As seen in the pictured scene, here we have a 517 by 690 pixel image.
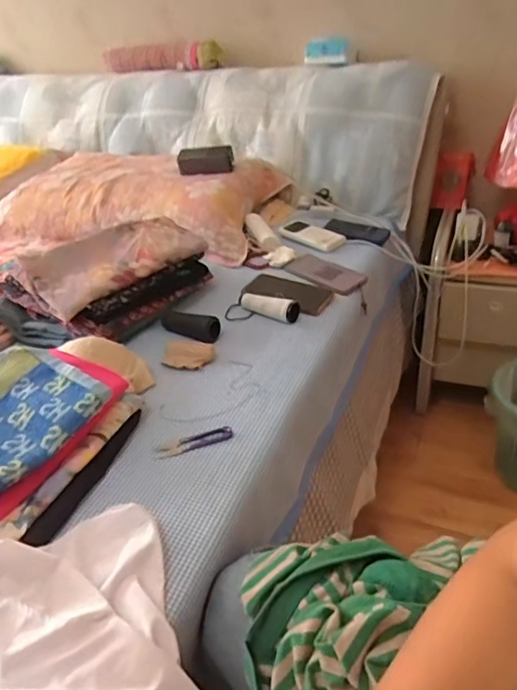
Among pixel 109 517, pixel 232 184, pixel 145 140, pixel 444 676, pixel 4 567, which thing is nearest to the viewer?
pixel 444 676

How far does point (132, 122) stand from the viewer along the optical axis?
151.6 cm

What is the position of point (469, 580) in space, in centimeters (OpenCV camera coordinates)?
(13.7, 15.3, 33.8)

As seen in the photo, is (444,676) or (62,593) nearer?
(444,676)

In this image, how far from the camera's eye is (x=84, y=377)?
655 mm

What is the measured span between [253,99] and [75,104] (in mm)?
624

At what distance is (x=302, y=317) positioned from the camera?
90.9 centimetres

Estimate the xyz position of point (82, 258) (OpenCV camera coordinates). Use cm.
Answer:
(-30.2, -14.9, 89.7)

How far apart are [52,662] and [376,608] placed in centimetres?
27.3

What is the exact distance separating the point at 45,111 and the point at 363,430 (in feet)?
4.650

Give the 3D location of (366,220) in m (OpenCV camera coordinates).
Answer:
(0.256, -0.296, 1.236)

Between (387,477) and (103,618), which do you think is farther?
(387,477)

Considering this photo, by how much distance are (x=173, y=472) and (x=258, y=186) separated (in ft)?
2.916

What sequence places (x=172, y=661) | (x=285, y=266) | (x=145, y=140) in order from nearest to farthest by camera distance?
1. (x=172, y=661)
2. (x=285, y=266)
3. (x=145, y=140)

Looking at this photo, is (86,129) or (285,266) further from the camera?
(86,129)

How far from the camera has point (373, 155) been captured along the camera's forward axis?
1.294 meters

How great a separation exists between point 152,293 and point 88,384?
30.0cm

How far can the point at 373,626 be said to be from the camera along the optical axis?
40.4cm

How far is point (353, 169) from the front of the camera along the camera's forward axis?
1.335 m

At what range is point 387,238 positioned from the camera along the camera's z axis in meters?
1.171

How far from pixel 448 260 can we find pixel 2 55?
70.34 inches

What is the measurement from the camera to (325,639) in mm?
411

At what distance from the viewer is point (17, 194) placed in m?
1.294
